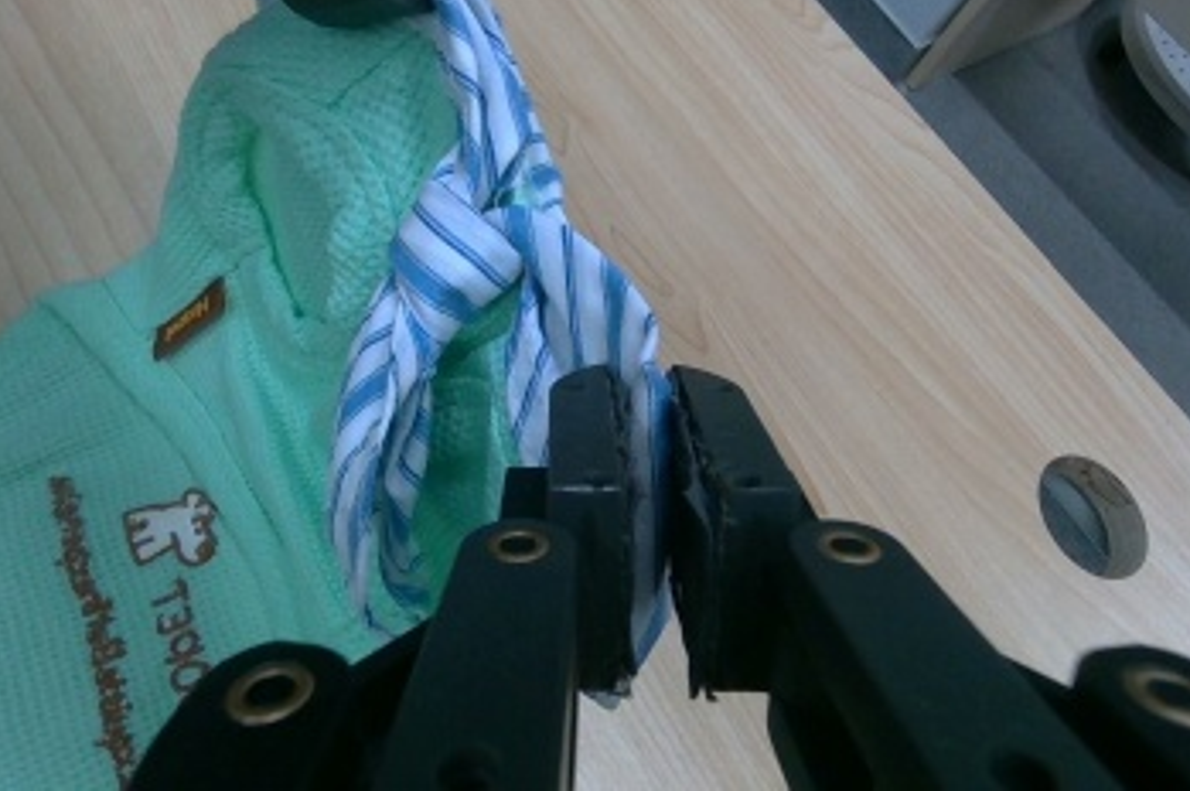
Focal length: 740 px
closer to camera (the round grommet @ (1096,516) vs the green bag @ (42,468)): The green bag
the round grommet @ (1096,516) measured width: 4.9 centimetres
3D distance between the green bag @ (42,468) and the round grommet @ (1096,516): 35.7 centimetres
